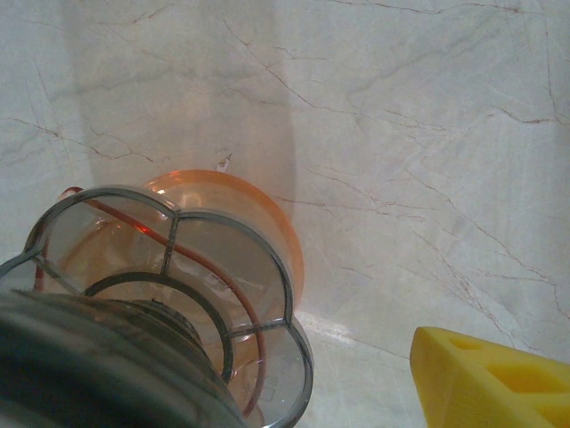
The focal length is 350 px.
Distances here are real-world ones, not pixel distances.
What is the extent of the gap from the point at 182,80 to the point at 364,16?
0.311 ft

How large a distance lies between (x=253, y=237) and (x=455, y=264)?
0.463 feet

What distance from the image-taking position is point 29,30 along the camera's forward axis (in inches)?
6.79

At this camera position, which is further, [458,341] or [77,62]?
[77,62]

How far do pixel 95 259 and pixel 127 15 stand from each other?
0.135 m

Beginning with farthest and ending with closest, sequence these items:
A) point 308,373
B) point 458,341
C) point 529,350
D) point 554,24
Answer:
point 529,350, point 554,24, point 308,373, point 458,341

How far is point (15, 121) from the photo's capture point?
0.180 m

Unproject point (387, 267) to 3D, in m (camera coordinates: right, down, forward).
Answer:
(0.058, 0.029, 0.190)

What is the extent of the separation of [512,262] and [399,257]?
6.2 centimetres

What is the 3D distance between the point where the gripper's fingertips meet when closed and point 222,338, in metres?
0.019

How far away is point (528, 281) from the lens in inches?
7.47

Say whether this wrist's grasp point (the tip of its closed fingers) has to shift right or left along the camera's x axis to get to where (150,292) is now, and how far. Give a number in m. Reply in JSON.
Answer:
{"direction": "left", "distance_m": 0.037}

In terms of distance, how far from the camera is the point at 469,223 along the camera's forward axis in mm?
185

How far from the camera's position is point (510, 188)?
0.181m

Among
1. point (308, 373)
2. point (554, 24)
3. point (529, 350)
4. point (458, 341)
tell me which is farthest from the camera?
point (529, 350)

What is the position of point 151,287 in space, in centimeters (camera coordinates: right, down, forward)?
(-3.6, 2.0, 9.7)

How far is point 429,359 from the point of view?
83mm

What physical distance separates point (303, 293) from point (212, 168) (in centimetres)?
8.4

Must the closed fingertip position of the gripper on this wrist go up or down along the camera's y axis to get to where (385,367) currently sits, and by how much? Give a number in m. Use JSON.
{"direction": "down", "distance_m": 0.053}

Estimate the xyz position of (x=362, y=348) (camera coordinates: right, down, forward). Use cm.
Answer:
(4.7, 7.6, 19.9)

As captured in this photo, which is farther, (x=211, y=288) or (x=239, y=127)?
(x=239, y=127)

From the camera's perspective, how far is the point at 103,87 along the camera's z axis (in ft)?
0.579

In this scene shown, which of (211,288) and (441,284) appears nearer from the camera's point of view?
(211,288)

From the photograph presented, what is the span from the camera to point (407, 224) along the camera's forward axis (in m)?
0.186

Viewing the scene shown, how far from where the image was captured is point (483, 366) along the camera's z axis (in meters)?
0.069

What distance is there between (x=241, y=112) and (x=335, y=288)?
0.348 ft

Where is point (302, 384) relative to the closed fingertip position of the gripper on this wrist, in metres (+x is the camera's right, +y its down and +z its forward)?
(0.005, 0.015, 0.009)
